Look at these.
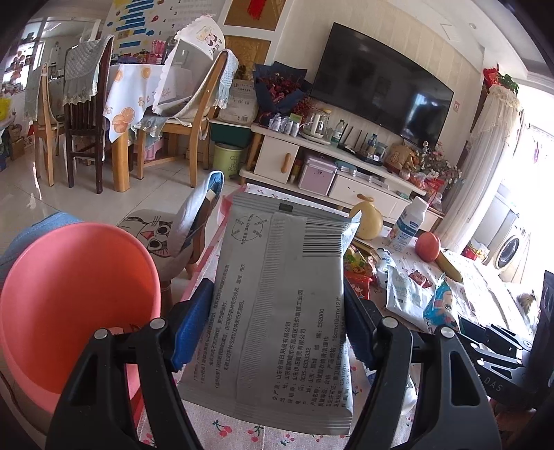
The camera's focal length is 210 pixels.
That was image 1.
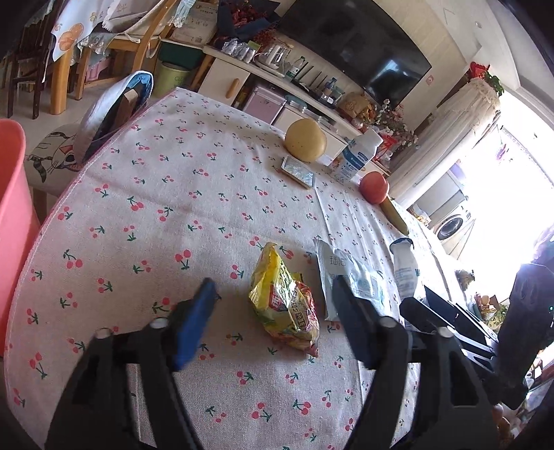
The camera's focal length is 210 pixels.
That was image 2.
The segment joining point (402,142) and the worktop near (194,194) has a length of 1.974 metres.
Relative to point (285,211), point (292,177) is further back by 0.055 metres.
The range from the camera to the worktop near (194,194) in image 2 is 0.199 metres.
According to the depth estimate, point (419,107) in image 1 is 1.262 metres from the camera.
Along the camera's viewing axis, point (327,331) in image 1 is 0.092 metres out.
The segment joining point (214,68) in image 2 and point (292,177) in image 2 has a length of 1.154 metres.
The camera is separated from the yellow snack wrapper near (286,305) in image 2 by 0.129 metres.
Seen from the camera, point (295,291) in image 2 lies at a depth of 0.142 metres.
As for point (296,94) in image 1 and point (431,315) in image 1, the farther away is point (296,94) in image 1.
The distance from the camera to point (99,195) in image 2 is 0.136 metres.
